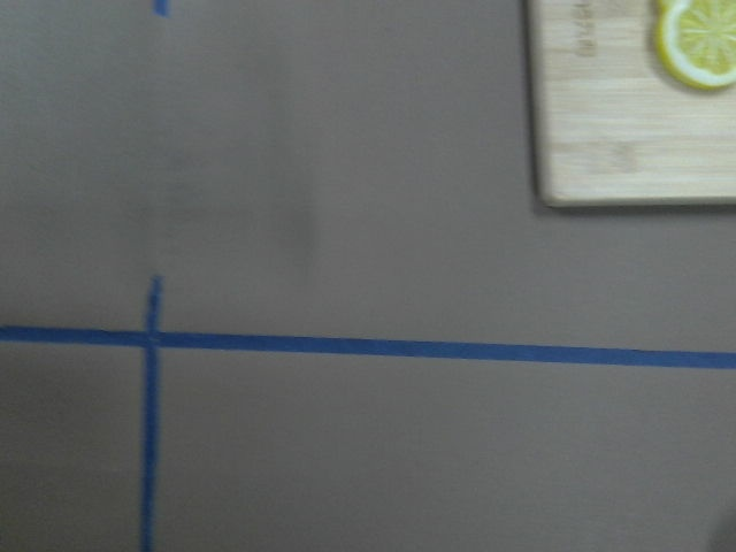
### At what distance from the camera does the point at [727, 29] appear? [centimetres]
31.5 centimetres

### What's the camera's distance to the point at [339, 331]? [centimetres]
33.4 centimetres

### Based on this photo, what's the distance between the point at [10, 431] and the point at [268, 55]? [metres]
0.291 metres

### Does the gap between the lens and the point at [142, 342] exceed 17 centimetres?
yes

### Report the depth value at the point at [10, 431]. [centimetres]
33.9 centimetres

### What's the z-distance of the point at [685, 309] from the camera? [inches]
12.9 inches

